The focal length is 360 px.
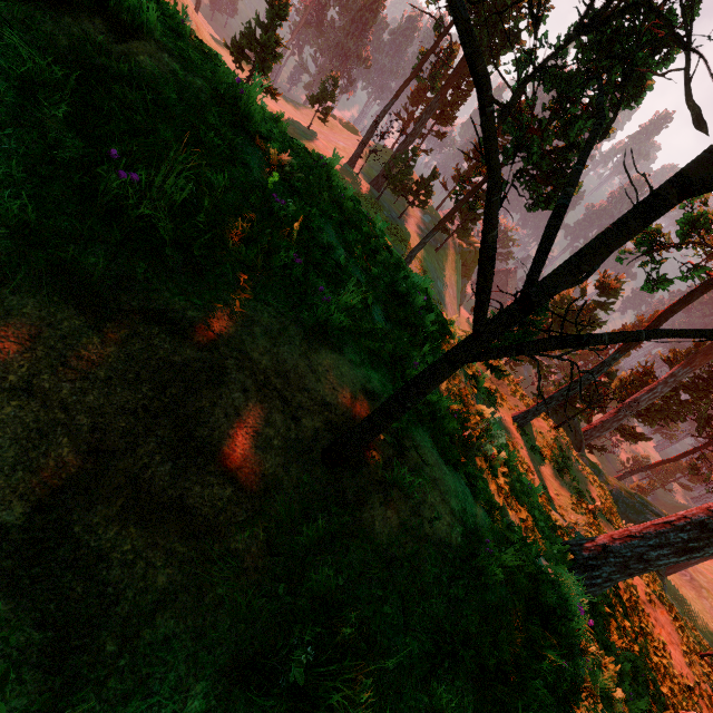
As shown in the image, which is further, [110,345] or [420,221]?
[420,221]

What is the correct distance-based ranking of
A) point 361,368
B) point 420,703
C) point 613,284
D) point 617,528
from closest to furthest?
point 420,703, point 361,368, point 617,528, point 613,284

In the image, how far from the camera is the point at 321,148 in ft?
121

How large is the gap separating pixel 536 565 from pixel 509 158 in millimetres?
25162

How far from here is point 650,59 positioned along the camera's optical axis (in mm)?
17969

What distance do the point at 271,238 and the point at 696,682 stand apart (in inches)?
780

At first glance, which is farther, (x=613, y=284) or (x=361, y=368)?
(x=613, y=284)

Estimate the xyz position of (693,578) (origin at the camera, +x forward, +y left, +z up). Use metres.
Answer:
(39.62, -37.46, -24.70)

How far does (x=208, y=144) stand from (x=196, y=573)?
10.7 ft

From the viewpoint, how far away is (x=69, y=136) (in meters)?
2.29

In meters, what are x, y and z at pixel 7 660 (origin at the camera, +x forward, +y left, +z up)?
(1.23, 1.20, -1.04)

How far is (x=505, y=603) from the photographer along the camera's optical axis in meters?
3.23

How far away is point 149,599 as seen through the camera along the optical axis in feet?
5.12

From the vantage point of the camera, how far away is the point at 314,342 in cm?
315

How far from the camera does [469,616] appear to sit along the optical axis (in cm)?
284

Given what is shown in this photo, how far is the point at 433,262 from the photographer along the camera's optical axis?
42281mm

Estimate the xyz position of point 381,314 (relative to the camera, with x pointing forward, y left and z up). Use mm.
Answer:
(4934, -347, 578)

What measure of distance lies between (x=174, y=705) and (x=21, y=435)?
1.30 meters

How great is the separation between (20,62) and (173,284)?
1751 millimetres

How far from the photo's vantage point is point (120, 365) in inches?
79.2

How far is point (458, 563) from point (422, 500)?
560mm

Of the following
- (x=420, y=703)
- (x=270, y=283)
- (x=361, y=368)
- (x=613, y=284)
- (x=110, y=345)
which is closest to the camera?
(x=110, y=345)

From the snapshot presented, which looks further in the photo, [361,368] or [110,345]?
[361,368]
